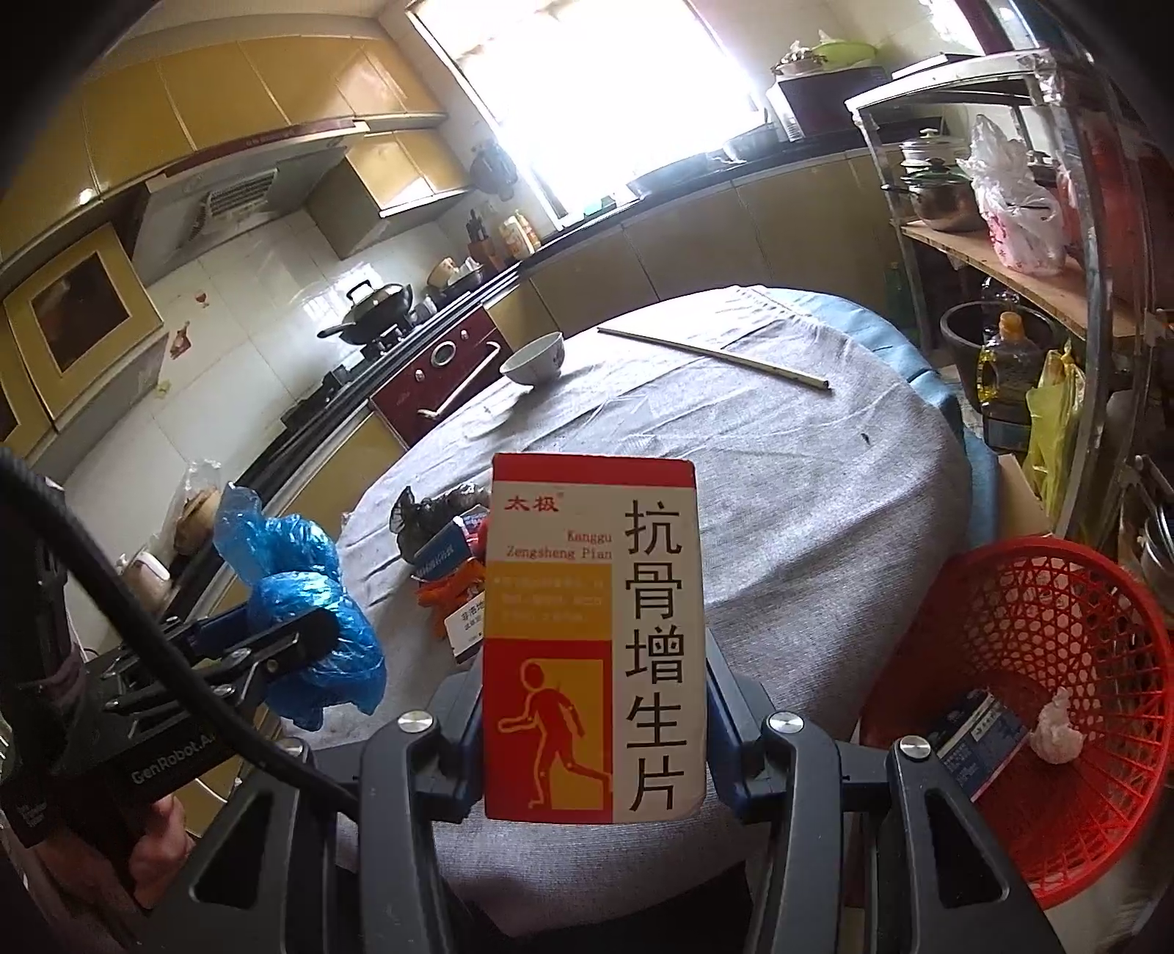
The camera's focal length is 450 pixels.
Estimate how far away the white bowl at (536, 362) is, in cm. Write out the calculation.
Actual size ≈ 9.9 cm
Edge pixels: (508, 377), (564, 349)
Size in pixels = √((564 - 508)² + (377 - 349)²) = 63 px
Distance = focal length × actual size / size in pixels = 450 × 9.9 / 63 = 70.7 cm
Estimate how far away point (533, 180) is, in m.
1.75
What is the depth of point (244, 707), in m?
0.10
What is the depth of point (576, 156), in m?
1.67
